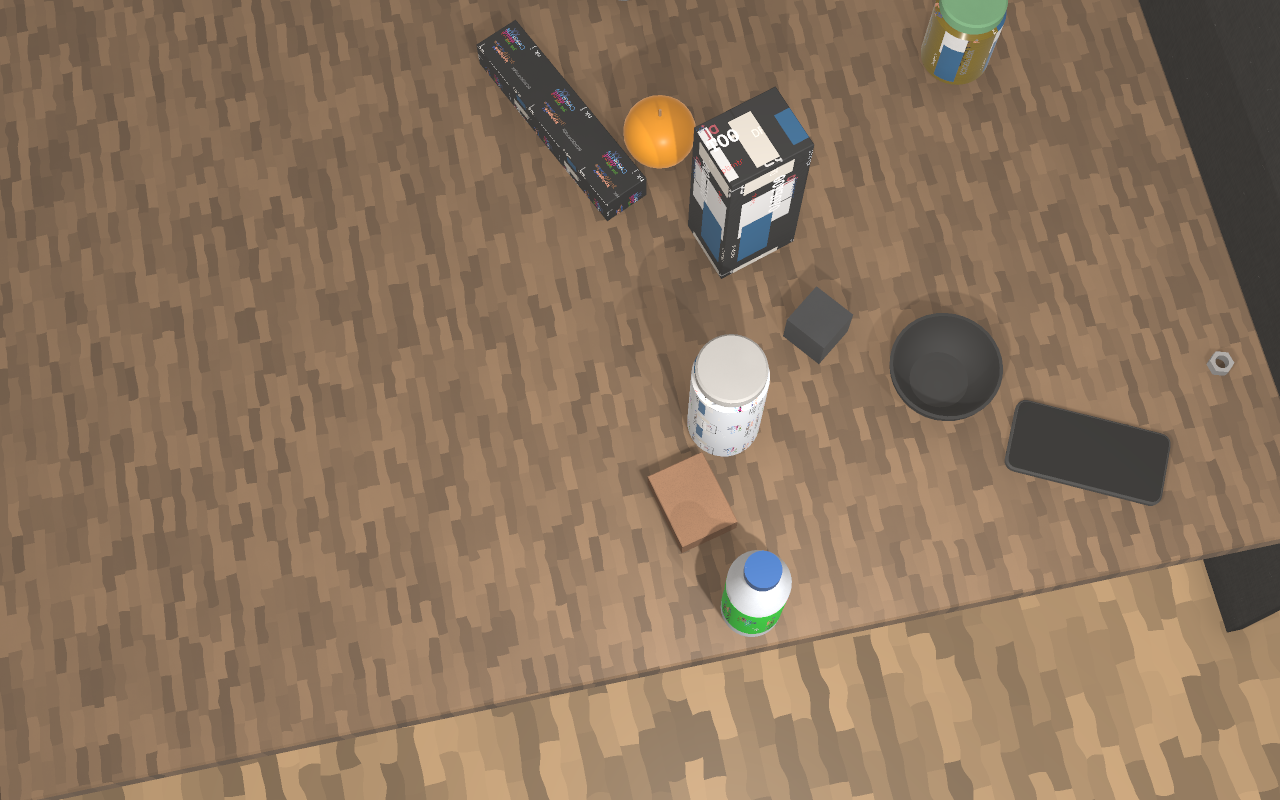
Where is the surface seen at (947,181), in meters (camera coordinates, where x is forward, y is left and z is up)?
(1.520, -0.294, 0.209)

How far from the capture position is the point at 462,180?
4.990 ft

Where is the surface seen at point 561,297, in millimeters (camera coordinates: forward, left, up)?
(1483, 73, 96)

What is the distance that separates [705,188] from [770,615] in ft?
1.224

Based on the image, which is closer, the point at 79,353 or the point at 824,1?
the point at 79,353

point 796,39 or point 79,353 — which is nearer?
point 79,353

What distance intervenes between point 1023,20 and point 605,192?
1.517 feet

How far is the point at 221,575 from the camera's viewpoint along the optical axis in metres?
1.400

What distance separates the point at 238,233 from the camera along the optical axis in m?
1.504

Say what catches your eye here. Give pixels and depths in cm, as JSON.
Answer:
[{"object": "bowl", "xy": [945, 367], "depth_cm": 145.6}, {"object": "box", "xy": [748, 181], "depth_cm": 131.1}]

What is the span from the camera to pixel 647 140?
147.3 centimetres

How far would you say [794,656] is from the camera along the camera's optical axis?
1.986 meters

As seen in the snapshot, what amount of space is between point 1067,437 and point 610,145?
0.498 meters

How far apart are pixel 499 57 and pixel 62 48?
438 mm

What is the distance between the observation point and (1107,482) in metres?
1.417

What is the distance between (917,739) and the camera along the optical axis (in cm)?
195.3

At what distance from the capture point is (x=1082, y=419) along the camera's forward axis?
56.51 inches
